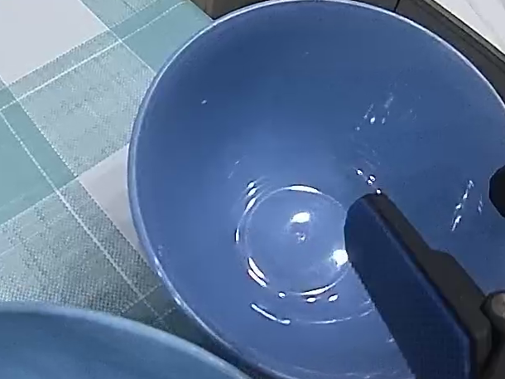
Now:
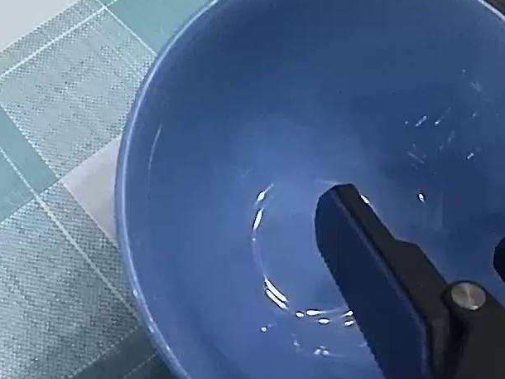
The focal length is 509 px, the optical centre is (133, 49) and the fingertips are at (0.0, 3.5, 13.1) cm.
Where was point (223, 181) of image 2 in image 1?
[214, 180]
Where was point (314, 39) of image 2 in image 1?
[290, 63]
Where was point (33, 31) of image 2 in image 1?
[59, 57]
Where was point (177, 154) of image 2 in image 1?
[176, 156]
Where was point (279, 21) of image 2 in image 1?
[261, 47]
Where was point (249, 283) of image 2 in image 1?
[235, 265]
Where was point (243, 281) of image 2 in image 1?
[230, 263]
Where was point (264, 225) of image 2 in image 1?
[246, 214]
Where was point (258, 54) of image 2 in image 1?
[243, 72]
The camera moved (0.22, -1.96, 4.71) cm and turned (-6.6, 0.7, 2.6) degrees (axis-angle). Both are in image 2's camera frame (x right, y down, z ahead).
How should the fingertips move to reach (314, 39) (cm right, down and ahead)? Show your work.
Same point in image 1: (290, 63)
Lens distortion: small
Corrected for the turn = (290, 63) rotated by (6.6, -0.7, -2.6) degrees = (283, -3)
Parallax in y = -3 - 39 = -42 px
Pixels from centre = -3 - 49 = -52 px
Depth = (focal length * move down - pixels from centre * move ahead) / parallax = (509 * (-1.96) - (-52) * 4.71) / (-42) = (-997.64 - (-244.92)) / (-42) = -752.72 / (-42) = 17.9 cm
Right of the camera: about 6.6 cm
Down from the camera: about -0.4 cm
From the fingertips = (right, down, depth) - fingertips = (6.6, -0.4, 17.9) - (0.0, 3.5, 13.1) = (6.6, -3.9, 4.8) cm
Would the fingertips close on that exact spot? no
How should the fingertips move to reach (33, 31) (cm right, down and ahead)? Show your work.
Same point in image 1: (59, 57)
Lens distortion: small
Corrected for the turn = (59, 57) rotated by (6.6, -0.7, -2.6) degrees = (51, 2)
Parallax in y = 2 - 31 = -29 px
Pixels from centre = 2 - 49 = -47 px
Depth = (focal length * move down - pixels from centre * move ahead) / parallax = (509 * (-1.96) - (-47) * 4.71) / (-29) = (-997.64 - (-221.37)) / (-29) = -776.27 / (-29) = 26.8 cm
Right of the camera = (x - centre x) * depth / focal length = (33 - 133) * 26.8 / 509 = -5.3 cm
Down from the camera = (y - centre y) * depth / focal length = (31 - 49) * 26.8 / 509 = -0.9 cm
From the fingertips = (right, down, depth) - fingertips = (-5.3, -0.9, 26.8) - (0.0, 3.5, 13.1) = (-5.3, -4.4, 13.7) cm
Would the fingertips close on that exact spot? no
